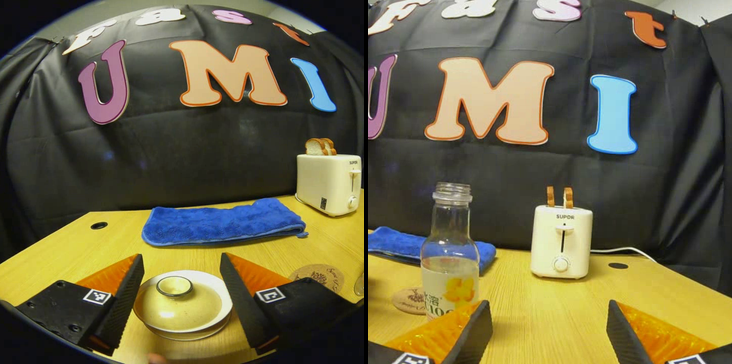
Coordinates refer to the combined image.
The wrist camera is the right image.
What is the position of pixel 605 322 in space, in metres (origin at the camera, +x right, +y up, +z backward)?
(0.078, -0.224, -0.280)

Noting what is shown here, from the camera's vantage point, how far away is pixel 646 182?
2.312ft

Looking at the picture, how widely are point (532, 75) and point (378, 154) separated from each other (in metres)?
0.57

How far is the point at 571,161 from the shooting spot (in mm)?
699

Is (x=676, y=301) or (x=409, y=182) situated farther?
(x=409, y=182)

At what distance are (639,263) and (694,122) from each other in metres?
0.58

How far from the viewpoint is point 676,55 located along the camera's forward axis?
0.79 meters

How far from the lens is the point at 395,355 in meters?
0.06

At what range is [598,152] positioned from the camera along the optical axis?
704 mm

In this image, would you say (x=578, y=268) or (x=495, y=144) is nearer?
(x=578, y=268)

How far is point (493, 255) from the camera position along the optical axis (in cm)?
58.4

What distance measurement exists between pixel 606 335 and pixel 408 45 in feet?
3.49

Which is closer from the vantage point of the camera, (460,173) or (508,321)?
(508,321)

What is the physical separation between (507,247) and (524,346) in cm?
50.4

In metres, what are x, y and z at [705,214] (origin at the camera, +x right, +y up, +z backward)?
(0.535, -0.115, -0.700)

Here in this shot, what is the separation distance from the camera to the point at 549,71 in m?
0.70

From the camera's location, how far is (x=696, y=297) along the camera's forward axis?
0.36 meters
